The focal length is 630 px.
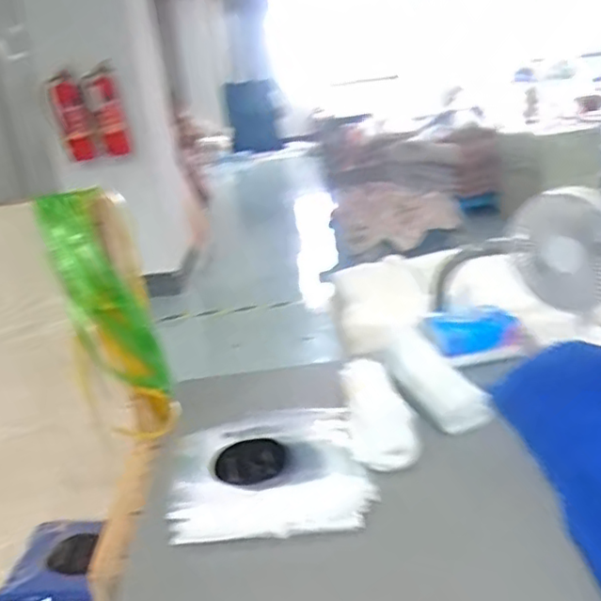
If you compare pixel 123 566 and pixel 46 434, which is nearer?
pixel 123 566

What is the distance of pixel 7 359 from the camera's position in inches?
35.10

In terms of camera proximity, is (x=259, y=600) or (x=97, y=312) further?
(x=97, y=312)

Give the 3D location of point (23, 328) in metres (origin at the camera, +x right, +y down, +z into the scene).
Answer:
(-0.379, 0.038, 0.874)

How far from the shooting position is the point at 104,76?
2.672 m

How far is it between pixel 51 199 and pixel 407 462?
0.566m

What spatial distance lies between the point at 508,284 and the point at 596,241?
0.253 meters

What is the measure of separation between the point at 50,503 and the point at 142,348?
304mm

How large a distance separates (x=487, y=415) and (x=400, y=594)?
0.260 m

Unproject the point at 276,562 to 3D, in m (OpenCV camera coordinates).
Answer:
(-0.025, 0.282, 0.690)

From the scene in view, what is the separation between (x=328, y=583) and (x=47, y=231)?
55.9cm

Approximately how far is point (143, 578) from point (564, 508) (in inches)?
17.53

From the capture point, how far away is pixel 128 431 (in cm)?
91.7

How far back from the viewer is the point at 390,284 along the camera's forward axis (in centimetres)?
148.7

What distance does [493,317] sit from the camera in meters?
0.995

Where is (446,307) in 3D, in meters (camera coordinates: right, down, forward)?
(0.242, 0.011, 1.041)

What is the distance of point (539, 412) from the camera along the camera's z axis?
0.789 m

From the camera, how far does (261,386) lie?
3.329 ft

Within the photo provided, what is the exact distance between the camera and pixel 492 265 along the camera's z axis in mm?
1105

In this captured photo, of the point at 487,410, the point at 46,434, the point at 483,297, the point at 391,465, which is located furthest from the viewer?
the point at 483,297

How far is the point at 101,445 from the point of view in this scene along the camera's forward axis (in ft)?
3.064

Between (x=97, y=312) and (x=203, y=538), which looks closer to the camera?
(x=203, y=538)

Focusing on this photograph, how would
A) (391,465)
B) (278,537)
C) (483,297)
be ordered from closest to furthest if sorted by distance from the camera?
(278,537) → (391,465) → (483,297)
